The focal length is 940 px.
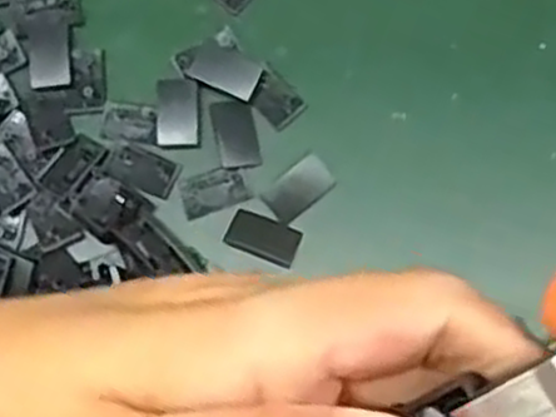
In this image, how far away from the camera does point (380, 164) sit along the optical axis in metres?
0.35

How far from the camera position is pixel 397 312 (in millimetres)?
171

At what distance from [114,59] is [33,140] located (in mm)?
44

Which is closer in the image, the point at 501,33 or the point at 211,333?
the point at 211,333

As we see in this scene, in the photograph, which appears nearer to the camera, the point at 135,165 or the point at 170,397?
the point at 170,397

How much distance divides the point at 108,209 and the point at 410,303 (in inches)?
7.63

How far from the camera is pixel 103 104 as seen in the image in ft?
1.17

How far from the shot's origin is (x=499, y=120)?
35.2cm

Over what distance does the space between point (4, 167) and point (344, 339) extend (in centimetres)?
21.4

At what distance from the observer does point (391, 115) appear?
0.35 m

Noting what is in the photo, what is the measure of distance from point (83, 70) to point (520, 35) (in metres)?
0.17

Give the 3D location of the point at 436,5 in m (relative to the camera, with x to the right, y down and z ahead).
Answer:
(0.061, -0.078, 0.359)

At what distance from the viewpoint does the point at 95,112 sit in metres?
0.35

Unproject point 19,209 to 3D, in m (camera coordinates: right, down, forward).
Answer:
(-0.095, 0.000, 0.346)

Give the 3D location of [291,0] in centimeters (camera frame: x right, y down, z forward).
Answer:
(0.5, -8.1, 36.4)

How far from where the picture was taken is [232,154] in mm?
348

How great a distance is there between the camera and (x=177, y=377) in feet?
0.55

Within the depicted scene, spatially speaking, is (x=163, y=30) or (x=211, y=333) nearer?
(x=211, y=333)

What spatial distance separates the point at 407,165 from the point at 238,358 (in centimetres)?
19.5

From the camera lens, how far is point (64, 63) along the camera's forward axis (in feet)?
1.18

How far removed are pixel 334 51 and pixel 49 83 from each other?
0.359 feet
